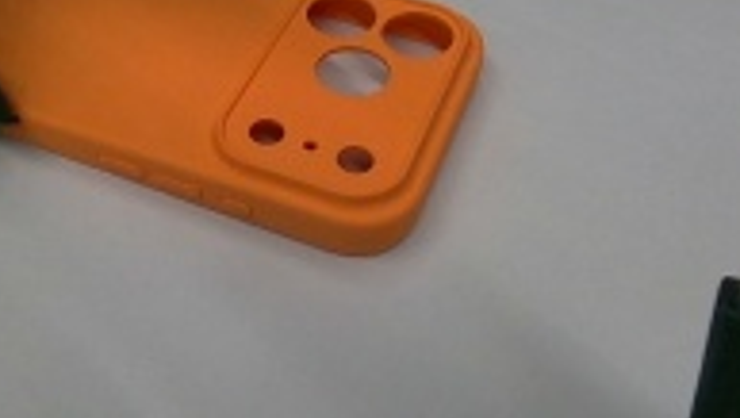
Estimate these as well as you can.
1. If I'm looking through this camera, how far away is point 124,373?
15.5 centimeters
2. How long would a straight line from point 197,74 to point 496,162 be?
7.1 centimeters
3. how far away is point 197,366 from the camera in this shot
15.8 centimeters
4. What's the camera's distance to point 688,166?
20.3 centimeters
